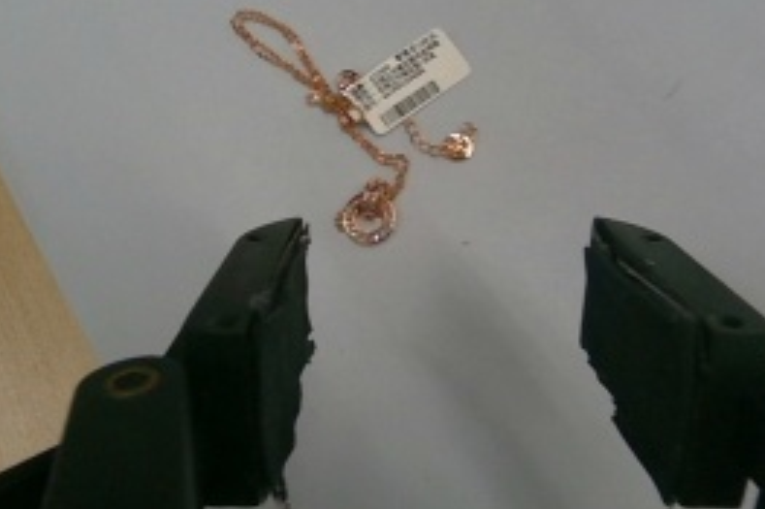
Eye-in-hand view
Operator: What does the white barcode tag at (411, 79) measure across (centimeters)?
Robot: 1.5 centimeters
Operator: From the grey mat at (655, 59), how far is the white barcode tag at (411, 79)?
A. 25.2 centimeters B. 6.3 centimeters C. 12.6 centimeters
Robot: B
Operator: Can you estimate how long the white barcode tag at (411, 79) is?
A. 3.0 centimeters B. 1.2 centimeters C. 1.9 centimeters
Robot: A
